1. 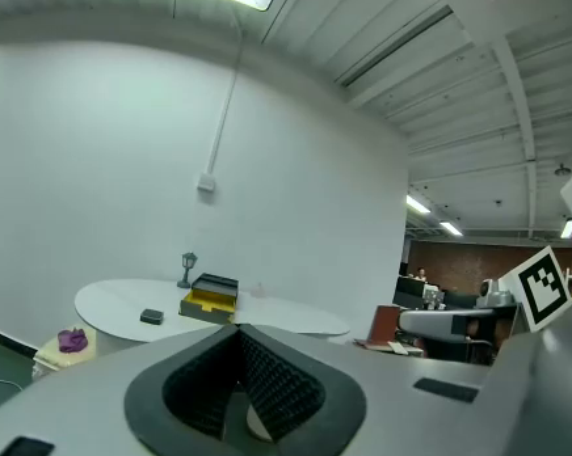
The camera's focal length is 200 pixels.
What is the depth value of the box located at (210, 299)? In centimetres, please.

Roughly 78 cm from the viewpoint.

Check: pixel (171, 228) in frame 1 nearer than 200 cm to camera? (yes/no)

yes

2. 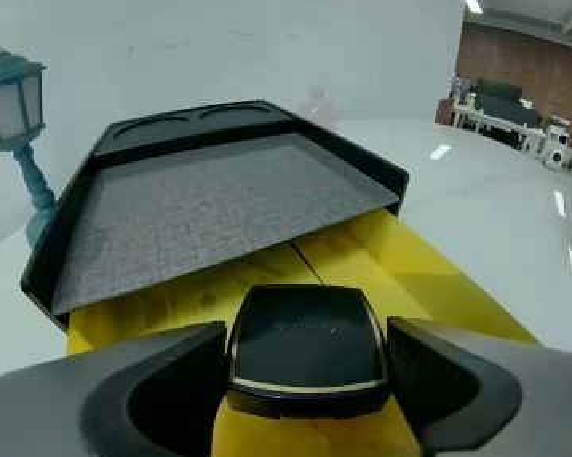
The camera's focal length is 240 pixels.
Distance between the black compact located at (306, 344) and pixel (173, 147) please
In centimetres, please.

19 cm or so.

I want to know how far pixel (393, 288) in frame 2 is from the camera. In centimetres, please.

I'd estimate 16 cm.

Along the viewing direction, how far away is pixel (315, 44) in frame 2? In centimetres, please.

Somewhere near 42 cm.

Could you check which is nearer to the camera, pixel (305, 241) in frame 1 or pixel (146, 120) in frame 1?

It looks like pixel (146, 120) in frame 1 is nearer.

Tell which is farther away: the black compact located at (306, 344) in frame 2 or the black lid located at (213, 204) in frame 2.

The more distant is the black lid.

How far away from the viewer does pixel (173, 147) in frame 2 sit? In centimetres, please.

I'd estimate 20 cm.

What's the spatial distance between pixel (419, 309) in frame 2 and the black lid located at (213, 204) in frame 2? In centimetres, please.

~15 cm

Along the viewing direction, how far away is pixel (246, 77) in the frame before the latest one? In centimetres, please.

Looks like 117 cm.

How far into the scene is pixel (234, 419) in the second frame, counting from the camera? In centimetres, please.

The camera is 10 cm from pixel (234, 419) in the second frame.

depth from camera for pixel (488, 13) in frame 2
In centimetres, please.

291 cm from the camera.

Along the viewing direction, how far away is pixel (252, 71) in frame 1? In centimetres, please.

Approximately 120 cm.

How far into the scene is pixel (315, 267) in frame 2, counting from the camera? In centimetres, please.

It's about 18 cm away.

